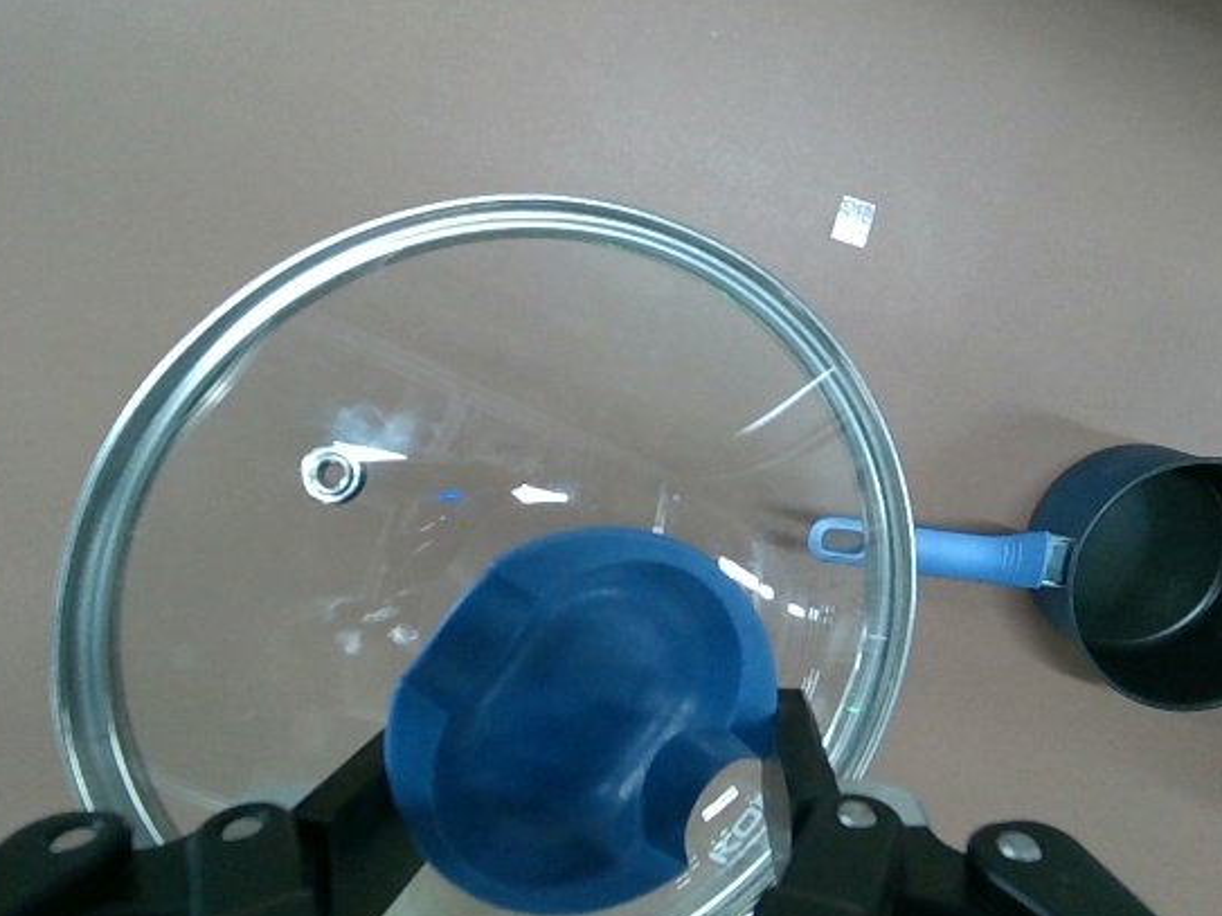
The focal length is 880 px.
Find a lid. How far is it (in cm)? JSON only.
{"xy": [457, 383], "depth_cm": 47.3}
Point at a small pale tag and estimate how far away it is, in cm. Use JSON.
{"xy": [858, 214], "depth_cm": 60.4}
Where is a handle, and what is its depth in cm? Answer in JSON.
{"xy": [1027, 559], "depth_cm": 54.9}
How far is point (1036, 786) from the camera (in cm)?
65.6
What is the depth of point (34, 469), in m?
0.609
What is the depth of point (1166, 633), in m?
0.639
